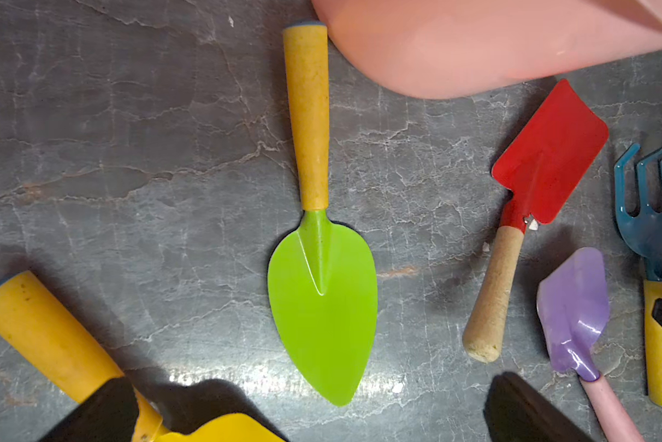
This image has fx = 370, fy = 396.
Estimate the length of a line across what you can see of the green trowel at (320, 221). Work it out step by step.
True span: about 20.6 cm
Edges: (316, 21), (325, 397)
Span in pixels = sqrt((325 - 316)^2 + (397 - 21)^2) = 376 px
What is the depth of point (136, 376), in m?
0.210
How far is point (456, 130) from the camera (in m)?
0.273
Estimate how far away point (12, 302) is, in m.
0.172
